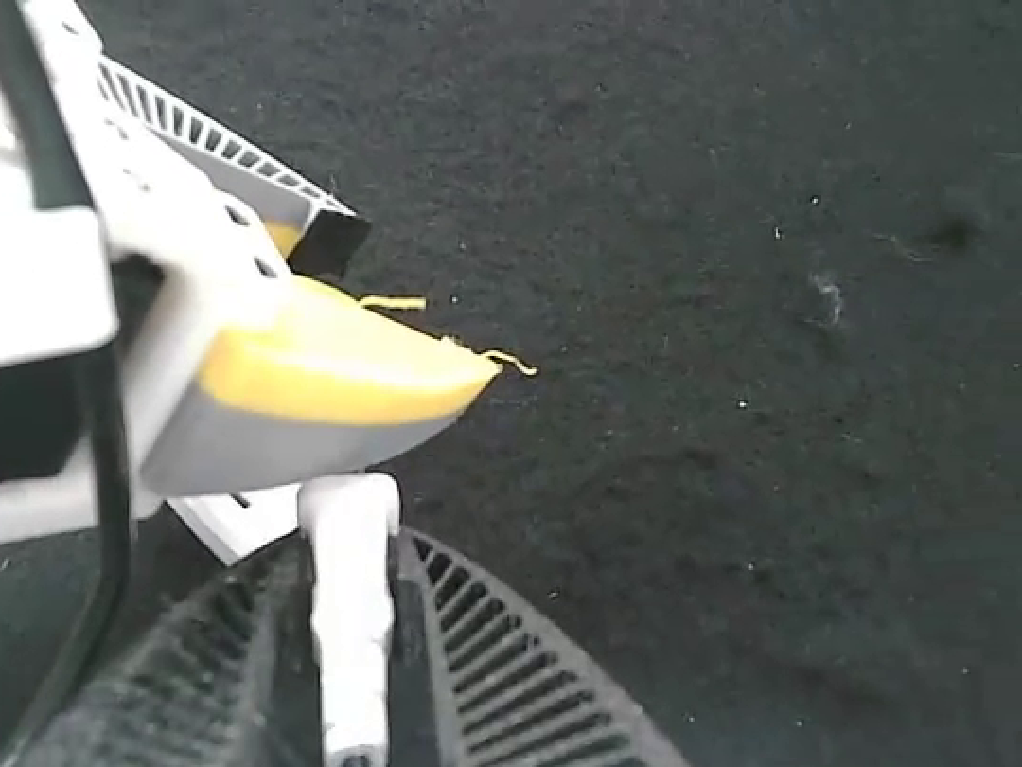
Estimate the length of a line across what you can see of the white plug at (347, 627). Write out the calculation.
Actual span ≈ 1.1 cm
Edge pixels: (313, 627), (392, 627)
Span in pixels = 392 − 313 = 79 px
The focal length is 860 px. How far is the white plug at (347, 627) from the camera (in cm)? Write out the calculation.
Distance = focal length × actual span / span in pixels = 860 × 1.1 / 79 = 12.0 cm
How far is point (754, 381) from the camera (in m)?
0.24
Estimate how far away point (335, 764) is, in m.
0.11
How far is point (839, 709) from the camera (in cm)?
20.2
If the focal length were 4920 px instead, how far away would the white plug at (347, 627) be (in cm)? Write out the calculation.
Distance = focal length × actual span / span in pixels = 4920 × 1.1 / 79 = 68.5 cm
